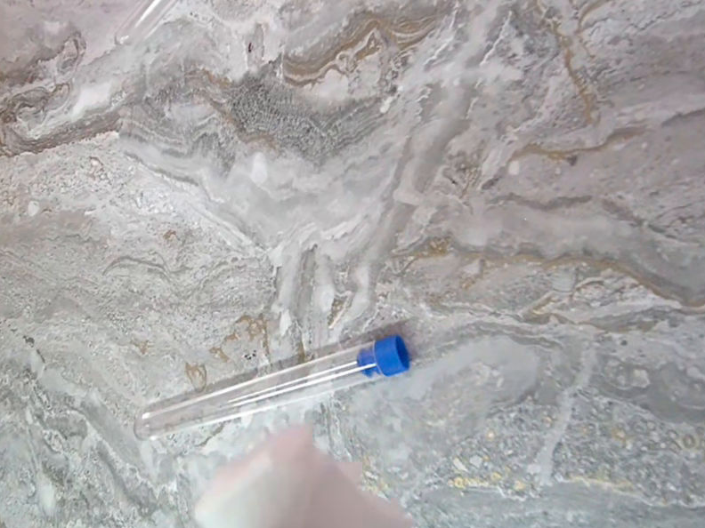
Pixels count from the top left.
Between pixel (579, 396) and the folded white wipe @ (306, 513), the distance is 7.3 in.
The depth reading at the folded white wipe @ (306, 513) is 3.7 in.
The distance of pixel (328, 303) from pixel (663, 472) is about 5.6 in.
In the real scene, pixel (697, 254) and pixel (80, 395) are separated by 12.6 in, point to point.
